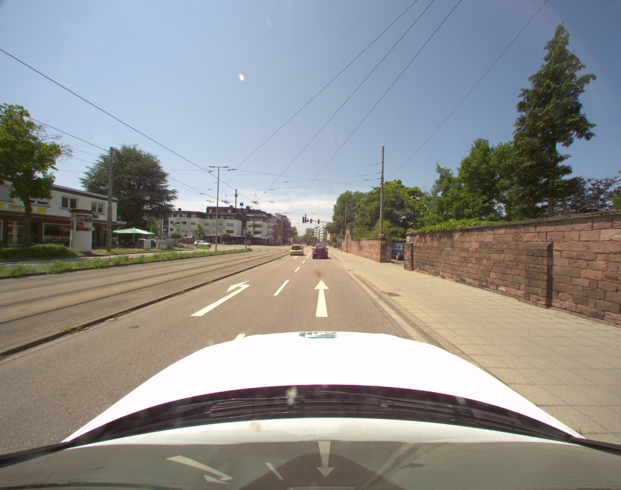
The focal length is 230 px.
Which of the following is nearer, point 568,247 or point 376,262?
point 568,247

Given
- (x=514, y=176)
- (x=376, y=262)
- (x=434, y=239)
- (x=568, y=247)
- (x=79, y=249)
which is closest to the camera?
(x=568, y=247)

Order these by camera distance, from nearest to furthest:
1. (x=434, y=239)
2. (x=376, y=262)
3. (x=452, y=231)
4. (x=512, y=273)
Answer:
(x=512, y=273) → (x=452, y=231) → (x=434, y=239) → (x=376, y=262)

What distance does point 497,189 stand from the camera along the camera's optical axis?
29349 mm

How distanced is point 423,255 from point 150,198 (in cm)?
4826

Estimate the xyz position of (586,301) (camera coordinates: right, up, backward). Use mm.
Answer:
(5085, -1076, -4346)

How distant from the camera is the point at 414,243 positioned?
40.1 feet

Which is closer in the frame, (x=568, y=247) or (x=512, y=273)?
(x=568, y=247)

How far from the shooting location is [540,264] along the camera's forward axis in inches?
204

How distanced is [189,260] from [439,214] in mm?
34505

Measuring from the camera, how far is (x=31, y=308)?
5.15 meters

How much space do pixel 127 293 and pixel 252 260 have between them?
13.1 m

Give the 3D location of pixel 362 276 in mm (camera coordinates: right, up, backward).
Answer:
(2008, -1377, -9759)

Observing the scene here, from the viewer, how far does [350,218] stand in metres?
51.0

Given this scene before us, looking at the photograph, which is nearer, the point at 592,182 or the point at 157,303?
the point at 157,303

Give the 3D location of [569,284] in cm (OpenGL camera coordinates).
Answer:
(510, -81, -464)

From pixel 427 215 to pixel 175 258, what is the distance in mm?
35281

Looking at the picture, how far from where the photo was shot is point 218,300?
252 inches

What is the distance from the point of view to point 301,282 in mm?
9176

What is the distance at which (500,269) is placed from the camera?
6.43 metres

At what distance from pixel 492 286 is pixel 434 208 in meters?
35.2

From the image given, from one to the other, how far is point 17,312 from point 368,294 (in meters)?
8.06

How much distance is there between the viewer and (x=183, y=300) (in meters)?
6.36
